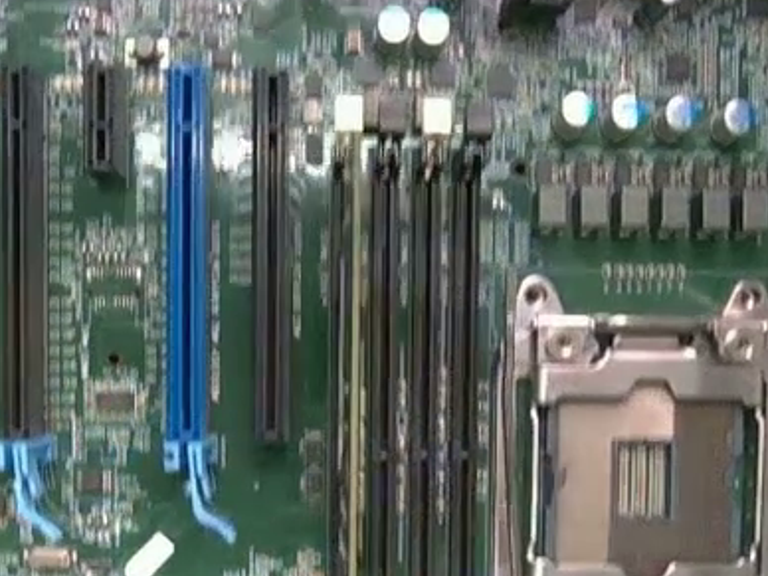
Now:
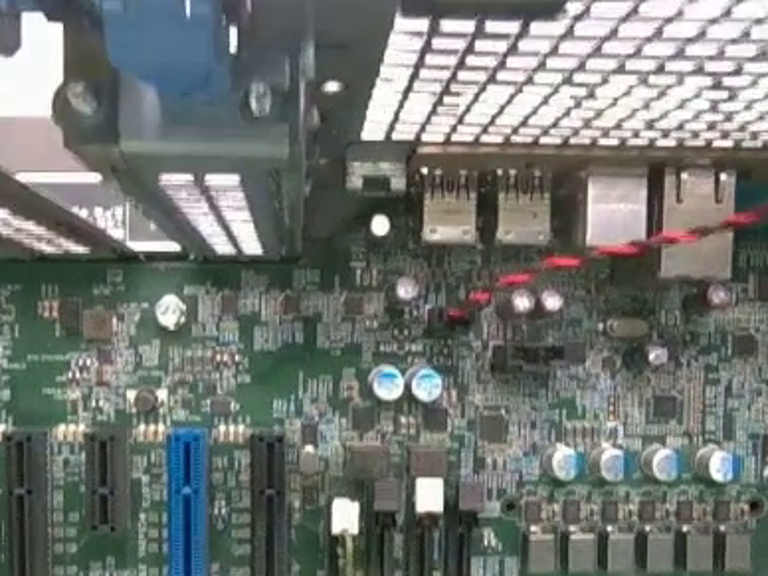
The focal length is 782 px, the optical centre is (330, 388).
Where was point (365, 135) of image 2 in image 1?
out of view
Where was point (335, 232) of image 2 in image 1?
out of view
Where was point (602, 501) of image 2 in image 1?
[615, 164]
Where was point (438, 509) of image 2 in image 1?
[446, 137]
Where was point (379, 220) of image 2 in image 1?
out of view
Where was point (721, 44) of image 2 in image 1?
out of view
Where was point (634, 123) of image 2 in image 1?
out of view
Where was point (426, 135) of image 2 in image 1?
out of view
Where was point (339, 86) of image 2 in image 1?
out of view
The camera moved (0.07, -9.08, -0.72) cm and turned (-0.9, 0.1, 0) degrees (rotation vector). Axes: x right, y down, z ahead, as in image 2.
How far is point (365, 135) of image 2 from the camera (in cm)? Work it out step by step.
In image 1: out of view, so can't triangulate
Depth by eye ≈ 15.7 cm
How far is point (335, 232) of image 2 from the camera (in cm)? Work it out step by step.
In image 1: out of view, so can't triangulate
Depth by eye ≈ 20.0 cm
